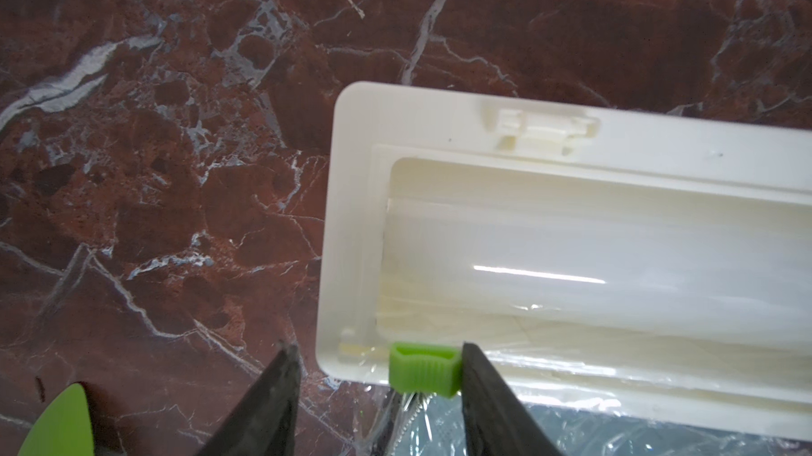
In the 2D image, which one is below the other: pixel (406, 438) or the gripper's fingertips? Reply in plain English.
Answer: In the 2D image, pixel (406, 438) is below the gripper's fingertips.
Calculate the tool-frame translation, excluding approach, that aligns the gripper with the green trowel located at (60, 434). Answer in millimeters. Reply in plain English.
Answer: The sideways and vertical offset from the gripper's axis to the green trowel located at (60, 434) is 195 mm to the left and 121 mm down.
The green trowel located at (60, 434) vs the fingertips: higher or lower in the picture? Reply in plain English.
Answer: The green trowel located at (60, 434) is lower in the picture.
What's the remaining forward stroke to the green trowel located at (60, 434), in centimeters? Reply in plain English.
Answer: The approach depth from the fingertips to the green trowel located at (60, 434) is about 4.0 cm.
